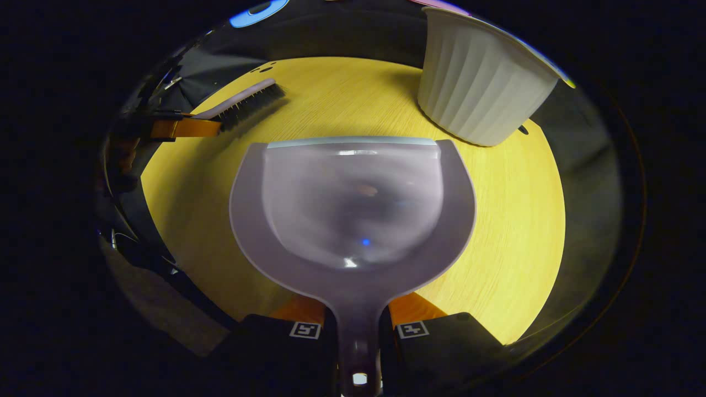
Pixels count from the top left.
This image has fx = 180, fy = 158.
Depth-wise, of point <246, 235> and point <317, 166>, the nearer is point <246, 235>.
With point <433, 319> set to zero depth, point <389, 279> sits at 5.2 centimetres.
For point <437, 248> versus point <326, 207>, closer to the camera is point <437, 248>.
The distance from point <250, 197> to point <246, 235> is 4.2 centimetres.
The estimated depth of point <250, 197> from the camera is 13.5 centimetres.
